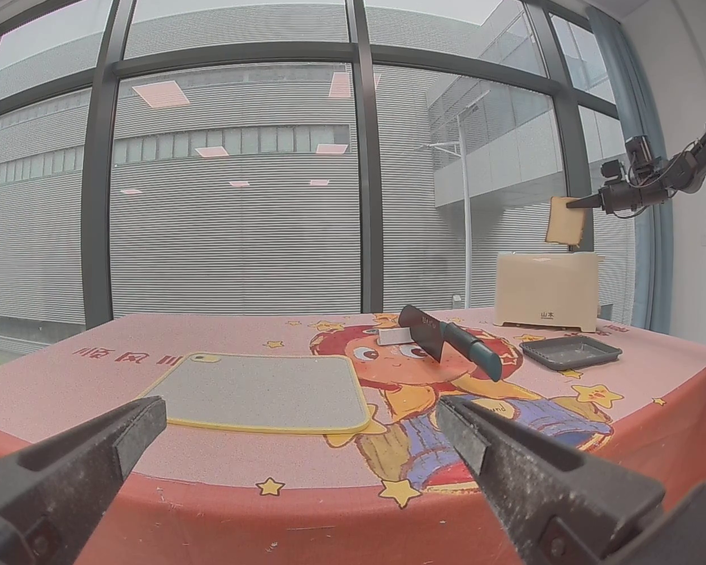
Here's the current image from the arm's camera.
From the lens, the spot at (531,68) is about 1631 mm away.
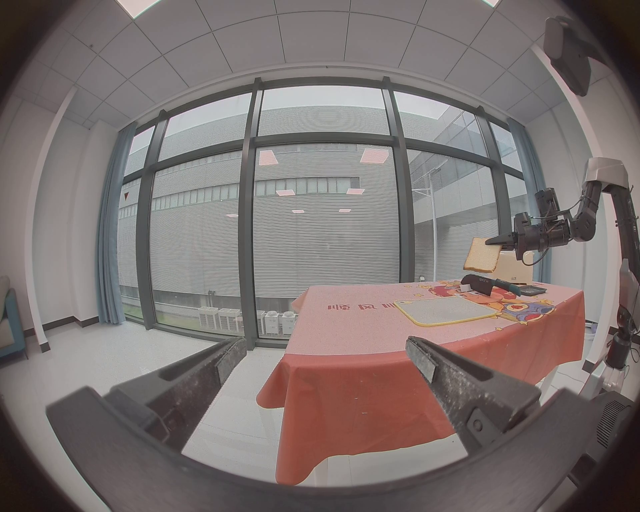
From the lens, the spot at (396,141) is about 1446 mm away.
